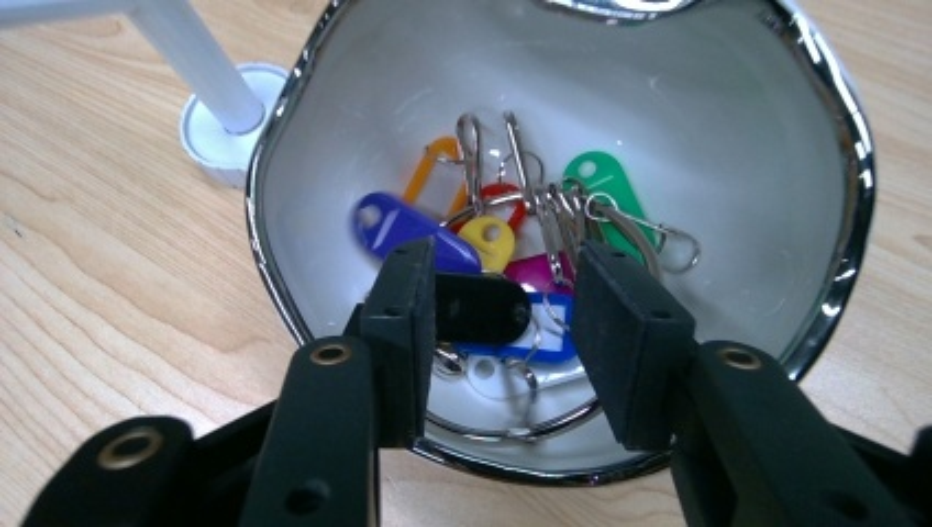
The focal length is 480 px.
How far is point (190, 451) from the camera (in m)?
0.059
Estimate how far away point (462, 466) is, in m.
0.104
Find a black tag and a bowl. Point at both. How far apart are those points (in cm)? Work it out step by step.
Black tag: pixel (478, 308), depth ≈ 14.4 cm
Bowl: pixel (836, 143), depth ≈ 8.8 cm
Gap across the image ≈ 7.5 cm
Depth gap = 14.4 − 8.8 = 5.6 cm
Distance = √(gap across the image² + depth gap²) = √(7.5² + 5.6²) = 9.4 cm
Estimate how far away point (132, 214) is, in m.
0.220
